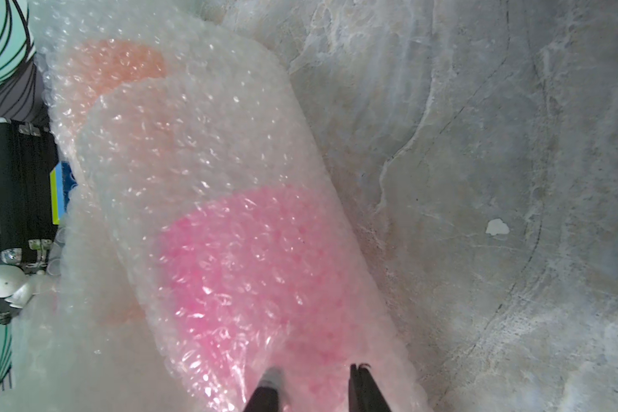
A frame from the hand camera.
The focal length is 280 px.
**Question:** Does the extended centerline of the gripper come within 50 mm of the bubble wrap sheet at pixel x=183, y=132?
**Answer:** no

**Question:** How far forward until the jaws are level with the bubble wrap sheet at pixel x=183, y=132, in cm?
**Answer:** About 6.2 cm.

